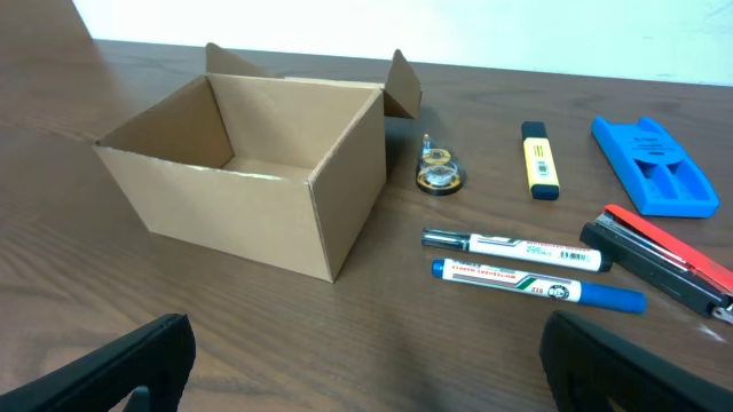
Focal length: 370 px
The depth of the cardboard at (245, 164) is 422 mm.
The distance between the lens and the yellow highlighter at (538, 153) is 369 mm.
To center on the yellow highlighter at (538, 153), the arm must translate right.
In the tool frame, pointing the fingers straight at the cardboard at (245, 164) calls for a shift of 136 mm left and 63 mm down.
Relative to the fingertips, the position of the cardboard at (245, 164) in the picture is higher.
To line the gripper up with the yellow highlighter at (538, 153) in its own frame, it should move 173 mm right and 36 mm down.
